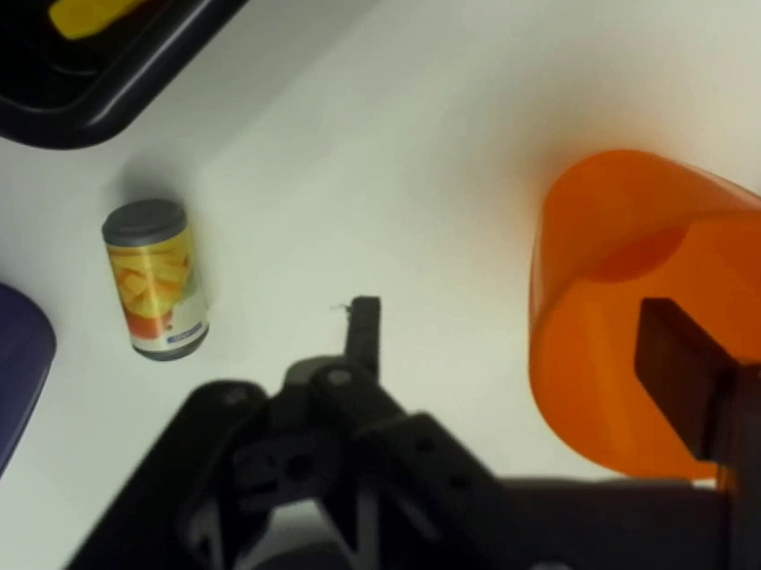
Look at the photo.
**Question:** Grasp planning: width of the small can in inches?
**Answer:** 1.0

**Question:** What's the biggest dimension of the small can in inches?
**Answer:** 2.2

